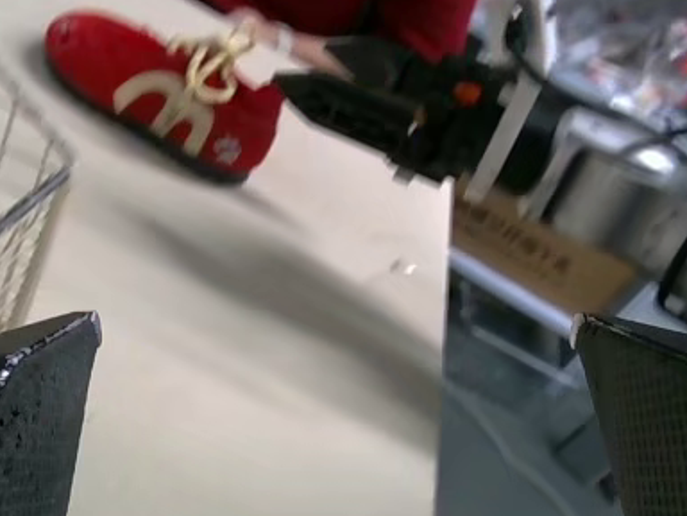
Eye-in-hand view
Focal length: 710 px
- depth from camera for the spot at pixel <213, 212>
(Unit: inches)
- The spot at pixel <213, 212> appears at a camera distance of 16.2 inches.
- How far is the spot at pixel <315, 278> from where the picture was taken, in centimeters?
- Along the camera's viewing axis, the spot at pixel <315, 278> is 41.3 centimeters out.
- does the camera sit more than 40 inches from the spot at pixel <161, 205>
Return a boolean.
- false
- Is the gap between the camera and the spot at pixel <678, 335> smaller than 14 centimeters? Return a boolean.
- true
